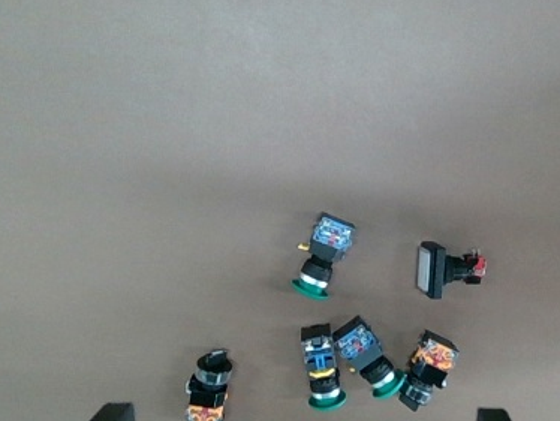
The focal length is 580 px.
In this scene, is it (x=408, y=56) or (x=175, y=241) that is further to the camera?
(x=175, y=241)

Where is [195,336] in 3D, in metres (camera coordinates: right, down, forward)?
(-0.083, 0.126, 0.592)

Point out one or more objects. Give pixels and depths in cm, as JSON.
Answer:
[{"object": "push-buttons", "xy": [346, 325], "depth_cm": 57.6}]

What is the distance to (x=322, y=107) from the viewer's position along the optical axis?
0.546 metres

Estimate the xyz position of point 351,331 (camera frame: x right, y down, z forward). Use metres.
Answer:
(0.070, 0.118, 0.559)

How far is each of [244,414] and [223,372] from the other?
0.065 m

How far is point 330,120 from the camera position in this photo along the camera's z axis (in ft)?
1.799

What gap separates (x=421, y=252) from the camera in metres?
0.552

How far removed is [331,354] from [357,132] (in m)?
0.214

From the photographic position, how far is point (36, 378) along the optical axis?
1.989 feet

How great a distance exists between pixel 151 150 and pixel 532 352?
435 millimetres

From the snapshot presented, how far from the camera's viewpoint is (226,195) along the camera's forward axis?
0.565m

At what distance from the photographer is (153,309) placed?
1.930ft

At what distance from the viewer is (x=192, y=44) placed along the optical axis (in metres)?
0.542

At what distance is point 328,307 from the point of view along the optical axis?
0.581 m

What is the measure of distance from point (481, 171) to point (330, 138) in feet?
0.498

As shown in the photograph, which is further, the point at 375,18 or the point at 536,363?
the point at 536,363

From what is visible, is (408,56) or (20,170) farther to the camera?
(20,170)
